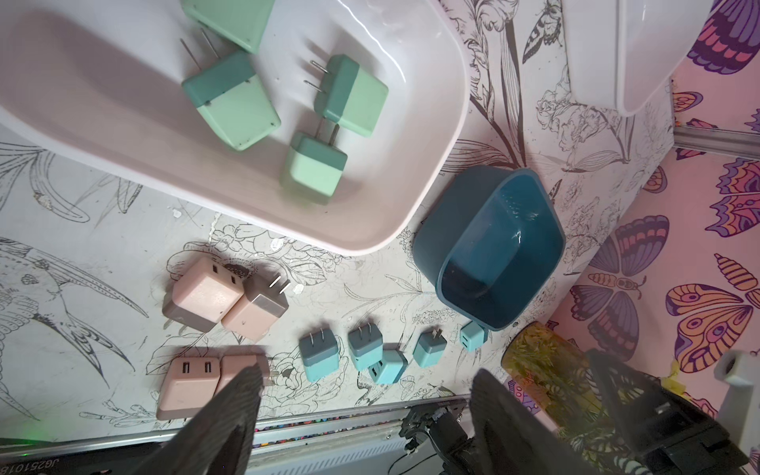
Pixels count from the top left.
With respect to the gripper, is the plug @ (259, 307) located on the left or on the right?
left
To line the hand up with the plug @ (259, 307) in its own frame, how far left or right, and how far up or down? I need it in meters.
0.095 left and 0.073 down
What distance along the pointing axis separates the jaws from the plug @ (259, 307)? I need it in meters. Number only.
0.121
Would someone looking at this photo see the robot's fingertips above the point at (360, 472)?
yes
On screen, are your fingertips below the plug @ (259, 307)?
yes
